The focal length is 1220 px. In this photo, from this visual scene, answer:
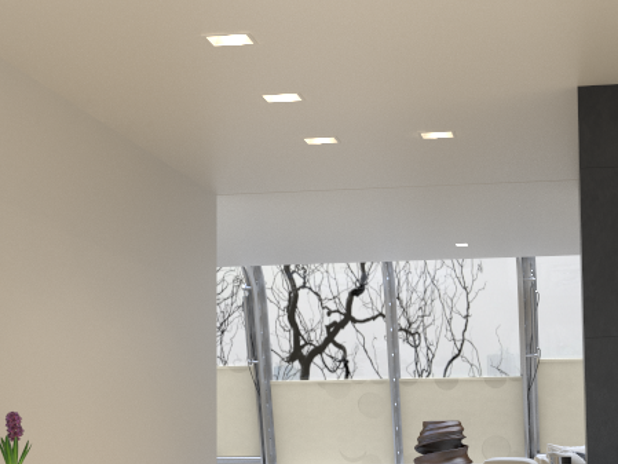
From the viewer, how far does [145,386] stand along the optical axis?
757 cm

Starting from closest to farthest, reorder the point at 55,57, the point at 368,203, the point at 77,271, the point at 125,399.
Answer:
the point at 55,57 < the point at 77,271 < the point at 125,399 < the point at 368,203

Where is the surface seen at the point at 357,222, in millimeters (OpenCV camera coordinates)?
(413, -80, 10430)

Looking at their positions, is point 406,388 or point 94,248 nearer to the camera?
point 94,248

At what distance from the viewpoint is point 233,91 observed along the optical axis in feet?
21.2

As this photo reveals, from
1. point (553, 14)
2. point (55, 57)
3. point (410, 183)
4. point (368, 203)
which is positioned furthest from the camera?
point (368, 203)

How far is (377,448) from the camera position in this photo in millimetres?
14274

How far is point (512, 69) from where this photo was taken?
6.05 metres

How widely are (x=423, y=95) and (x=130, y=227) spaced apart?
6.71 feet

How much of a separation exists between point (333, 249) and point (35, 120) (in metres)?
6.00

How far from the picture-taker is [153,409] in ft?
25.2

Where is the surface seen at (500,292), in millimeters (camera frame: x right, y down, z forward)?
(2181, 688, 13796)

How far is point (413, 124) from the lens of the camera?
23.4ft

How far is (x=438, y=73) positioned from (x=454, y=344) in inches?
323

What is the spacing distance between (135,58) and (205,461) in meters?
3.68

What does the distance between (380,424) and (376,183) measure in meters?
6.02

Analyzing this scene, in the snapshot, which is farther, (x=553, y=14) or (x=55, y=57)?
(x=55, y=57)

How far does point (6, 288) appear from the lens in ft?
19.2

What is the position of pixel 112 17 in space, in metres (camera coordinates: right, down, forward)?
(-0.83, -0.91, 5.36)

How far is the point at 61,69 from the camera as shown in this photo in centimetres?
612

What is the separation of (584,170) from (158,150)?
2.83m

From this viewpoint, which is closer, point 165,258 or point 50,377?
point 50,377

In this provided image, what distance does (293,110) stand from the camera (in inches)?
270
